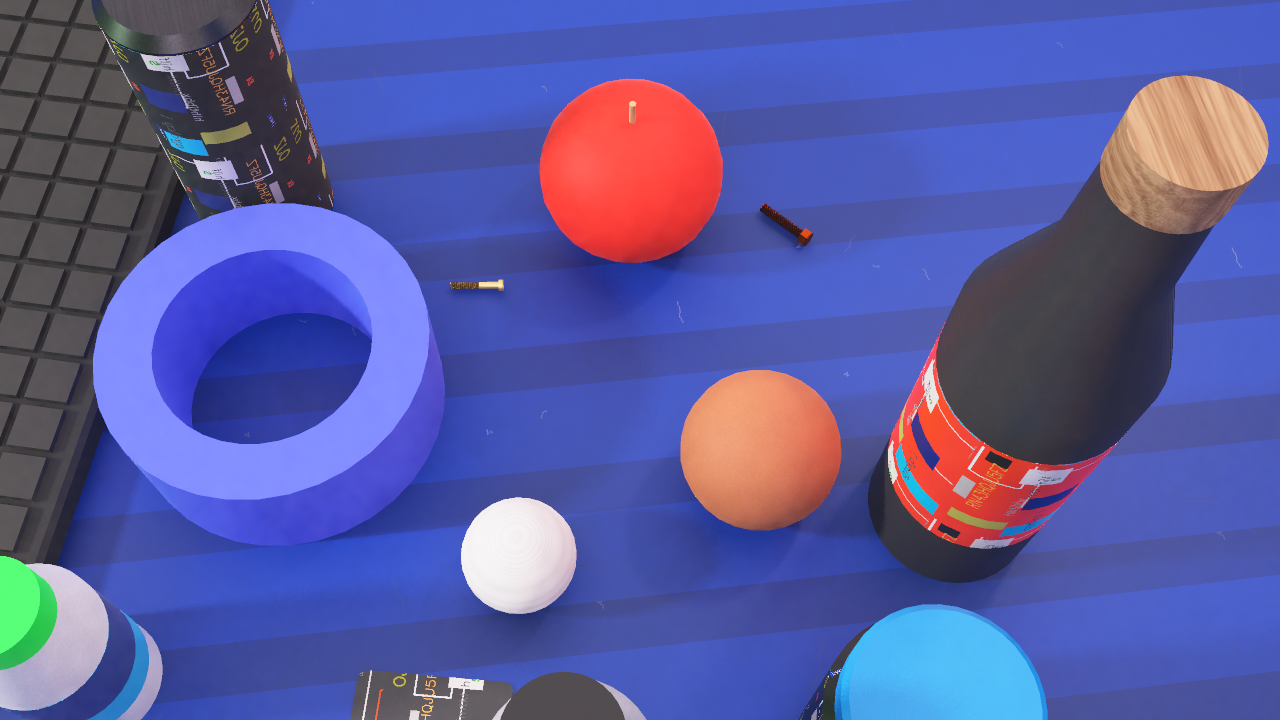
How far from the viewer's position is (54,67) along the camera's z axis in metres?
0.551

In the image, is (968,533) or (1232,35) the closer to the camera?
(968,533)

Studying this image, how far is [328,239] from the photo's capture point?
0.477 m

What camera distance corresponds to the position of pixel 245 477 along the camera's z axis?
0.436m

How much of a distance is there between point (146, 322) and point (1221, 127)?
0.349m

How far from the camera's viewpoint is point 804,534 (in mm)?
481

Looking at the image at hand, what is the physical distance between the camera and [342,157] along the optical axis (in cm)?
55.0

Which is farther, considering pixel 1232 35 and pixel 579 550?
pixel 1232 35

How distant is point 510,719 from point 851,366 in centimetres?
25.0

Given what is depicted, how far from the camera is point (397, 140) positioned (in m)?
0.555

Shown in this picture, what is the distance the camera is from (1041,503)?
40.1 cm

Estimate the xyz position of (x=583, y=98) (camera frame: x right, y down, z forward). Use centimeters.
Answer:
(-2.1, -9.8, 49.4)

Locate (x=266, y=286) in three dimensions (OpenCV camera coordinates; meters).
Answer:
(-0.141, -0.028, 0.496)

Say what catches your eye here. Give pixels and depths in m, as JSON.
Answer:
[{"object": "can", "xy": [219, 100], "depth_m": 0.434}, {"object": "ball", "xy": [518, 555], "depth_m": 0.435}]

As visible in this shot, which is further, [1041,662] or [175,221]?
[175,221]

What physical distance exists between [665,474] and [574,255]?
0.101 metres

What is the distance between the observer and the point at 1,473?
46.7cm

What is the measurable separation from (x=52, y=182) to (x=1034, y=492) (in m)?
0.393
